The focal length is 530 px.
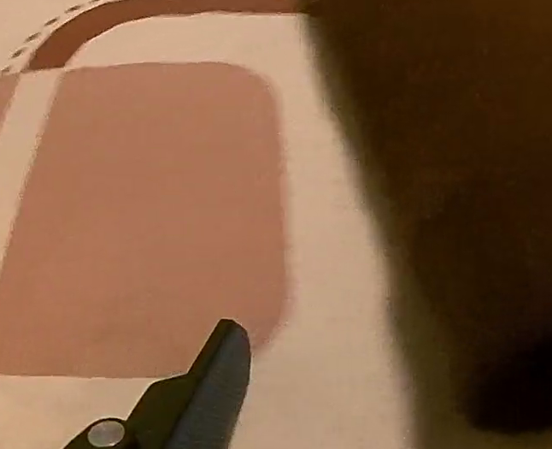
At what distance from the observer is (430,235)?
11.5 cm

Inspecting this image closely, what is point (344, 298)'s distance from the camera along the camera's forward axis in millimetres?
131

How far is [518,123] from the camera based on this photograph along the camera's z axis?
0.12 meters

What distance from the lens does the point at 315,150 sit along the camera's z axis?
0.16 m

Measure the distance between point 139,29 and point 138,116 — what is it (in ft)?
0.18

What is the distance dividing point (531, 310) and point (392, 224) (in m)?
0.06

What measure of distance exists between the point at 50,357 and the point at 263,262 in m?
0.06

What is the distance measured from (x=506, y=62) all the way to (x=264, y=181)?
3.05 inches

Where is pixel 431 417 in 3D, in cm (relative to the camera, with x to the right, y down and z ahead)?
(3.4, 4.6, 11.2)

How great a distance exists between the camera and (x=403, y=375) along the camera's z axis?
0.12 m

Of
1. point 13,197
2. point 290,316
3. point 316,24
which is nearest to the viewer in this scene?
point 290,316

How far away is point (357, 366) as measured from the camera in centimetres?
12.0

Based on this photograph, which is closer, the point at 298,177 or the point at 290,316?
the point at 290,316

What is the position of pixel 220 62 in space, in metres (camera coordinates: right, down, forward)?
(-0.022, -0.059, 0.186)

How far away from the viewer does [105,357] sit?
4.71 inches

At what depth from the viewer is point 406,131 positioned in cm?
13.4

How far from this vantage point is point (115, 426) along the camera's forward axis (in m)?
0.08

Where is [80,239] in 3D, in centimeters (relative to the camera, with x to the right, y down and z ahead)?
(-5.5, 0.5, 13.9)

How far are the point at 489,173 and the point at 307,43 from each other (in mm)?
111

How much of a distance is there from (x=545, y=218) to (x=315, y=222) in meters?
0.07

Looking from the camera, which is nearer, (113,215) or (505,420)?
(505,420)

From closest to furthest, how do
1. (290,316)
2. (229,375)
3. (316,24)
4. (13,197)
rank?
(229,375) → (290,316) → (13,197) → (316,24)
